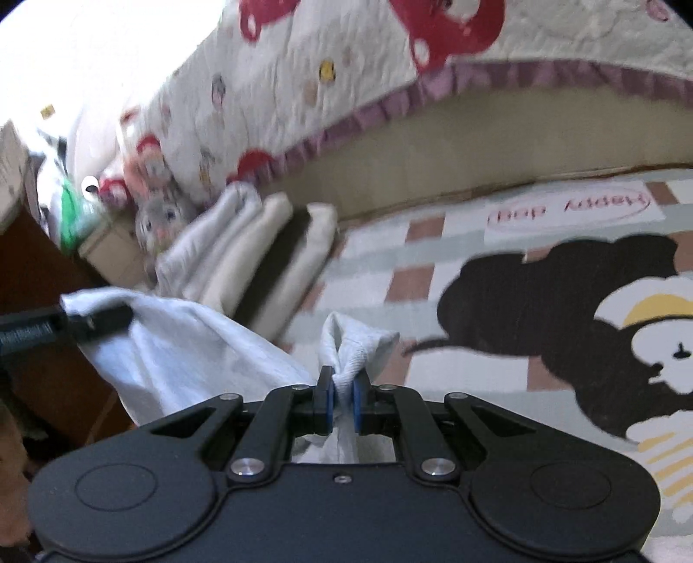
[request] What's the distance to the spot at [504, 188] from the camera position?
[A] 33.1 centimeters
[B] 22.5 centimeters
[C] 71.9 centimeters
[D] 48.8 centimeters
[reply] D
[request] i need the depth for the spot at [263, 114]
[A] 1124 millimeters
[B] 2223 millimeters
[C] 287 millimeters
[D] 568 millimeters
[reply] D
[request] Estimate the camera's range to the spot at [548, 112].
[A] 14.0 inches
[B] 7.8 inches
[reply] A
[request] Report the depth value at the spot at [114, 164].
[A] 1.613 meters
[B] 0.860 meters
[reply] B
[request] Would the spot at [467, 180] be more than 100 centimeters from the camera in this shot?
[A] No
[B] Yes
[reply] A
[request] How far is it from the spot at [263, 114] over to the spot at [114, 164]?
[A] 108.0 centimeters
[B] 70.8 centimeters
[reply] B
